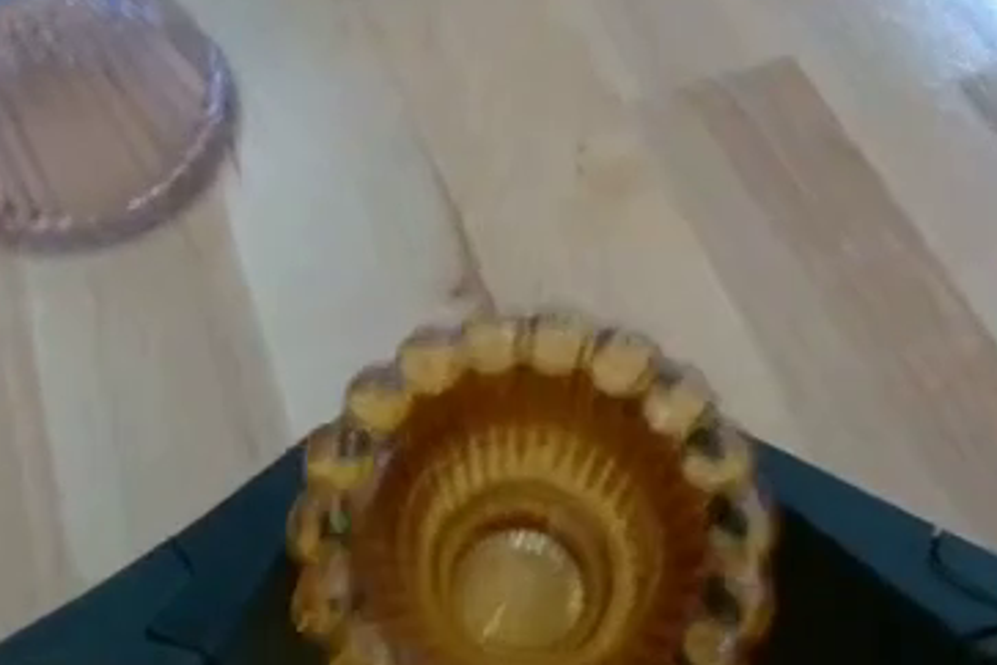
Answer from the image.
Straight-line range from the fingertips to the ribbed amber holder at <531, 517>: 0.022m.
